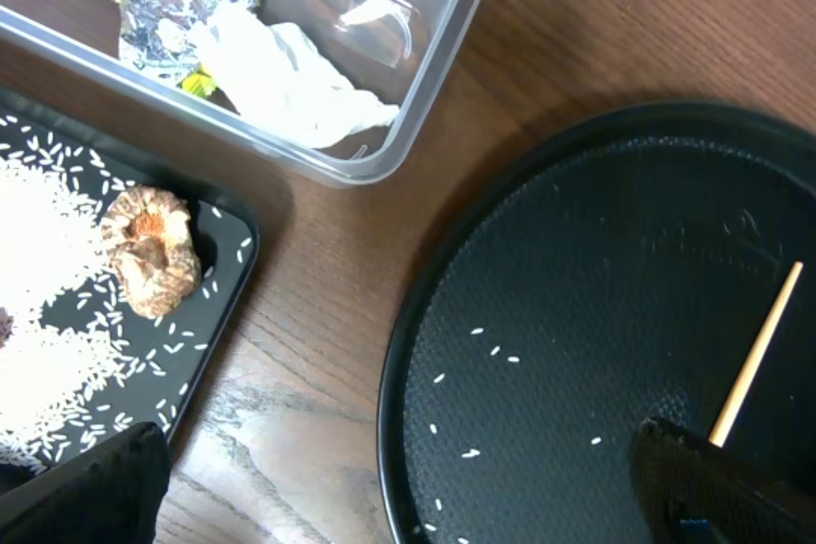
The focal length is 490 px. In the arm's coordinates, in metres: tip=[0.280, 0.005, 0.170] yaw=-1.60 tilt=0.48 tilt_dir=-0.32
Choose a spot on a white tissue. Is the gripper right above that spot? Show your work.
White tissue: at (295, 98)
Spot straight below the gripper: (352, 334)
Error right in the picture: about -0.031 m
Error up in the picture: about 0.121 m
Picture right, in the arm's axes = (cos(yaw), sin(yaw)) = (cos(-1.60), sin(-1.60)) = (-0.029, -1.000)
Picture up, in the arm's axes = (-sin(yaw), cos(yaw)) = (1.000, -0.029)
Move = error right * picture right + error up * picture up = -0.031 * (-0.029, -1.000) + 0.121 * (1.000, -0.029) = (0.122, 0.027) m
Goal = tip + move = (0.280, 0.005) + (0.122, 0.027) = (0.402, 0.032) m
Length of the move = sqrt(0.122^2 + 0.027^2) = 0.125 m
Lined up (within 0.02 m)? 0.125 >= 0.02, so no
